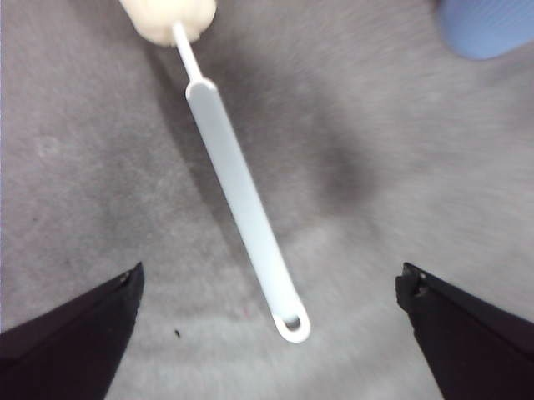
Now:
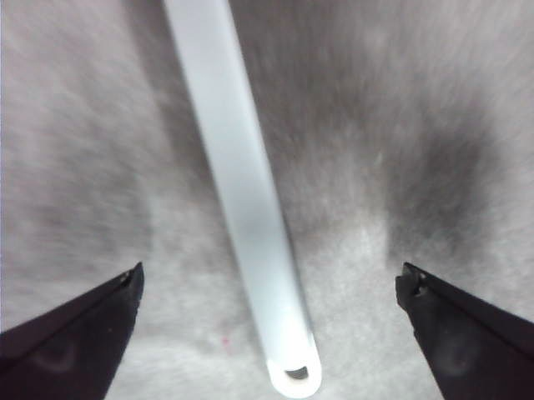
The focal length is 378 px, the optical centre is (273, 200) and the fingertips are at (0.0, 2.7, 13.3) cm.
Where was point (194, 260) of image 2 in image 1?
[220, 260]
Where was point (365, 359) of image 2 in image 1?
[335, 312]
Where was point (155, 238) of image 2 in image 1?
[194, 249]
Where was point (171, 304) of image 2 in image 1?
[209, 291]
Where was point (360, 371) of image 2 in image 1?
[333, 321]
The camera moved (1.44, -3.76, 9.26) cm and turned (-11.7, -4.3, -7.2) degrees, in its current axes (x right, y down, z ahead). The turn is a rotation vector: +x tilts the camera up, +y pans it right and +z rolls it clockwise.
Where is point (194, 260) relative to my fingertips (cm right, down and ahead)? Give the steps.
Match in image 1: (220, 260)
Lens distortion: small
With the camera's turn undone = (220, 260) rotated by (11.7, 4.3, 7.2) degrees = (247, 177)
Shift in y = 177 − 260 = -83 px
Pixels from centre = 177 − 200 = -23 px
Depth = (focal length × move down − pixels from centre × move ahead) / shift = (378 × (-3.76) − (-23) × 9.26) / (-83) = (-1421.28 − (-212.98)) / (-83) = -1208.3 / (-83) = 14.6 cm
Right of the camera = (x − centre x) × depth / focal length = (194 − 273) × 14.6 / 378 = -3.1 cm
Down from the camera = (y − centre y) × depth / focal length = (260 − 200) × 14.6 / 378 = 2.3 cm
Offset = (right, down, depth) − fingertips = (-3.1, 2.3, 14.6) − (0.0, 2.7, 13.3) = (-3.1, -0.4, 1.3) cm
Would closing now pinch that exact spot? maybe
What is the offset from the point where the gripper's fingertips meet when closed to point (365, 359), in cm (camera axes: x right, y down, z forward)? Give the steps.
Match in image 1: (335, 312)
Lens distortion: small
With the camera's turn undone = (335, 312) rotated by (11.7, 4.3, 7.2) degrees = (352, 241)
Shift in y = 241 − 359 = -118 px
Pixels from centre = 241 − 200 = 41 px
Depth = (focal length × move down − pixels from centre × move ahead) / shift = (378 × (-3.76) − 41 × 9.26) / (-118) = (-1421.28 − 379.66) / (-118) = -1800.94 / (-118) = 15.3 cm
Right of the camera = (x − centre x) × depth / focal length = (365 − 273) × 15.3 / 378 = 3.7 cm
Down from the camera = (y − centre y) × depth / focal length = (359 − 200) × 15.3 / 378 = 6.4 cm
Offset = (right, down, depth) − fingertips = (3.7, 6.4, 15.3) − (0.0, 2.7, 13.3) = (3.7, 3.7, 2.0) cm
Would closing now pinch that exact spot? no
